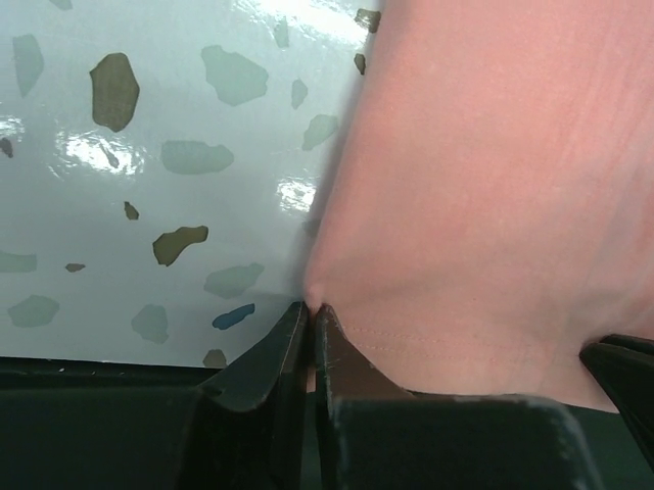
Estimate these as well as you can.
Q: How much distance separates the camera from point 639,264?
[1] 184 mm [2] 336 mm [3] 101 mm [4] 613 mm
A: 1
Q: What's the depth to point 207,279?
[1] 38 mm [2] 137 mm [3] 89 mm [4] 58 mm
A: 2
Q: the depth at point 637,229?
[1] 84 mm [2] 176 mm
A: 2
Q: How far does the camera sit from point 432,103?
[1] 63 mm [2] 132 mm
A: 2
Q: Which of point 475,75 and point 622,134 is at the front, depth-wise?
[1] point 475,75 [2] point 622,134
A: 1
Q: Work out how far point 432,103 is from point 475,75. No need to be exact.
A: 17 mm
